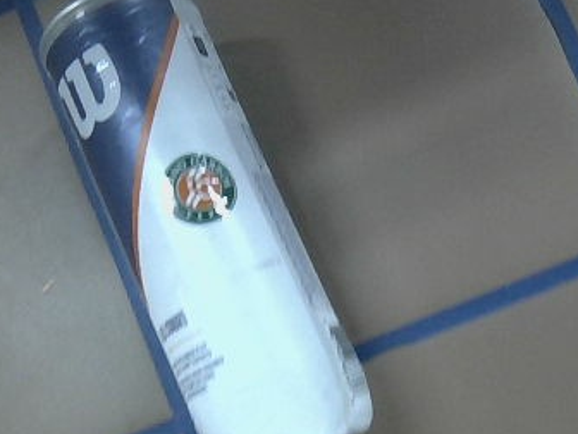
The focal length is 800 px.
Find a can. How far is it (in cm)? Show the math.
Location: (253, 340)
Endpoints: (130, 256), (275, 189)
Apparent size = √((275 − 130)² + (256 − 189)²) = 160 px
True size ≈ 6.6 cm
Depth = focal length × true size / apparent size = 800 × 6.6 / 160 = 33.0 cm
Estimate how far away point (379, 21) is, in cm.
38.8
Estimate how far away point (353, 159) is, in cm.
38.4
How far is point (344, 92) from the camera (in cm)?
38.7
